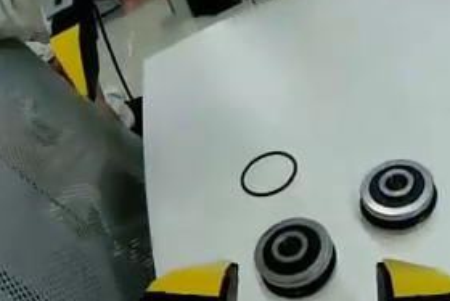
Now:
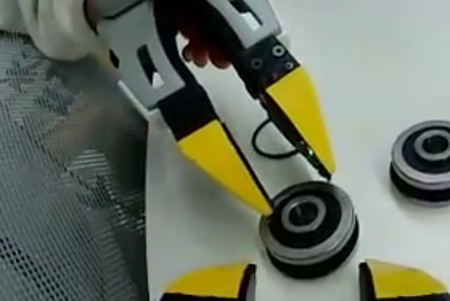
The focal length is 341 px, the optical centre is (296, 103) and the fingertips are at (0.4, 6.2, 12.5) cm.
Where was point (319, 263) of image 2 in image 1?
[304, 286]
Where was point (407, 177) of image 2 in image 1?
[374, 212]
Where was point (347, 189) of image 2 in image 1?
[325, 223]
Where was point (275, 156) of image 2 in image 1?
[262, 194]
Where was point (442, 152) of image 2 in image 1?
[402, 188]
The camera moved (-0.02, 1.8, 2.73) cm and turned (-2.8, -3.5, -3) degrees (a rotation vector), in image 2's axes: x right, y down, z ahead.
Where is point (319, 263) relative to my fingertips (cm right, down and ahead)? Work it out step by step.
Same point in image 1: (304, 286)
Lens distortion: too large to triangulate
Estimated depth ≈ 12.2 cm
Right of the camera ≈ 0.9 cm
Down from the camera ≈ 6.2 cm
Offset = (right, down, depth) - fingertips = (0.9, 6.2, 12.2) - (0.4, 6.2, 12.5) = (0.5, 0.0, -0.3) cm
Between the fingers? yes
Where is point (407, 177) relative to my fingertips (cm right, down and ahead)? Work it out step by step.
Same point in image 1: (374, 212)
Lens distortion: too large to triangulate
Estimated depth ≈ 14.0 cm
Right of the camera ≈ 4.8 cm
Down from the camera ≈ 3.2 cm
Offset = (right, down, depth) - fingertips = (4.8, 3.2, 14.0) - (0.4, 6.2, 12.5) = (4.4, -3.0, 1.5) cm
Between the fingers? no
